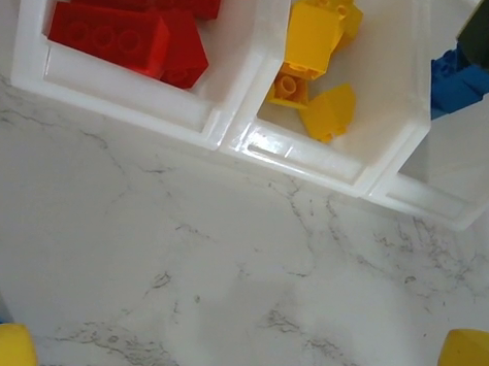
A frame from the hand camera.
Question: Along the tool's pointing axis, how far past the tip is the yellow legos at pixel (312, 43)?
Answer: 22.0 cm.

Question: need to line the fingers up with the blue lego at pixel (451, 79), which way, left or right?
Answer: Right.

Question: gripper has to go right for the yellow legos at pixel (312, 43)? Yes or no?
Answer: Yes.

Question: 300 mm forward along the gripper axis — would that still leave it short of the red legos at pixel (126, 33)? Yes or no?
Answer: No.

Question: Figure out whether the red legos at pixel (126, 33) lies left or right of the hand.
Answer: Left.

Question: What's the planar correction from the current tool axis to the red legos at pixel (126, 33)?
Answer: 6.2 cm left, then 5.4 cm up.

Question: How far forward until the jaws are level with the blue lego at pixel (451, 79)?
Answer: 28.0 cm.

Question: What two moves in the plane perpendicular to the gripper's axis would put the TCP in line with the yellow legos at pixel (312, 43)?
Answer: 4.7 cm right, then 4.4 cm up.

